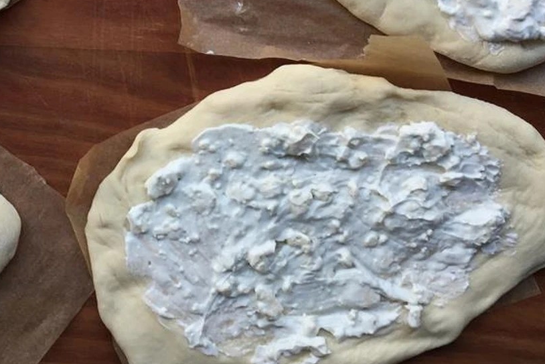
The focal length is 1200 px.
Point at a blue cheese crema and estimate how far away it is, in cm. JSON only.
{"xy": [313, 235], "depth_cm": 67.7}
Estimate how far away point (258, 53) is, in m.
0.691
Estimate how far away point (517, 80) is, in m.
0.696
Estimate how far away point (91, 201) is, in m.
0.694
